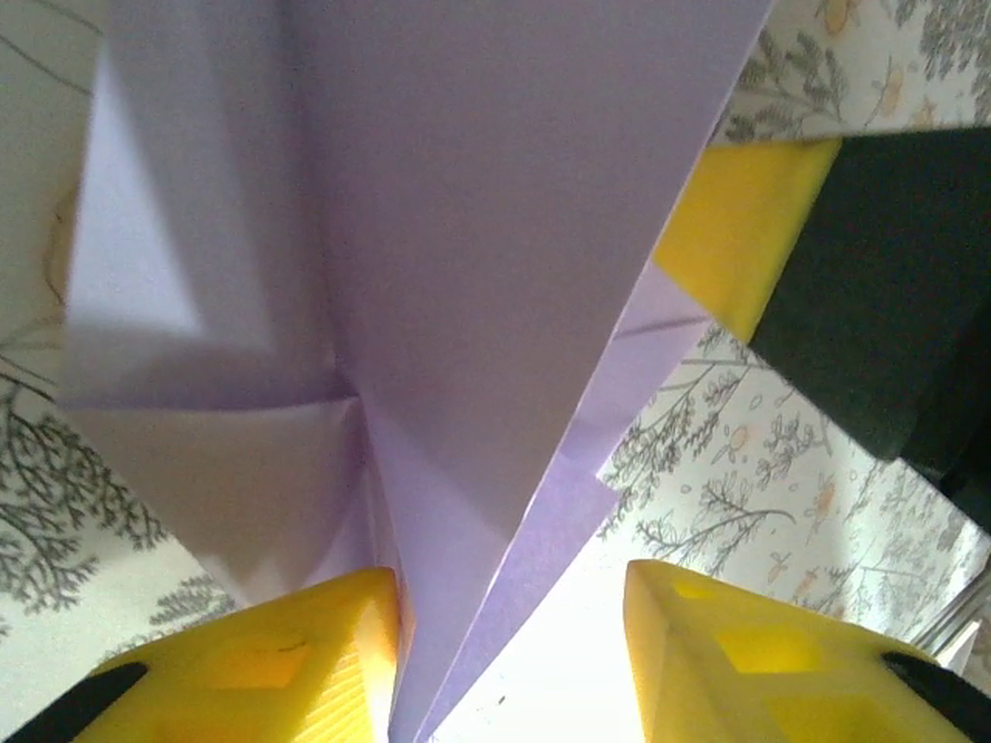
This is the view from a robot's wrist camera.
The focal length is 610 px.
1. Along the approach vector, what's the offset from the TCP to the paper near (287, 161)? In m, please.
0.028
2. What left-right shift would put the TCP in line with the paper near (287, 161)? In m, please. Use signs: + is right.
-0.035
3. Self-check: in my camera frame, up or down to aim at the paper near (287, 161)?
up
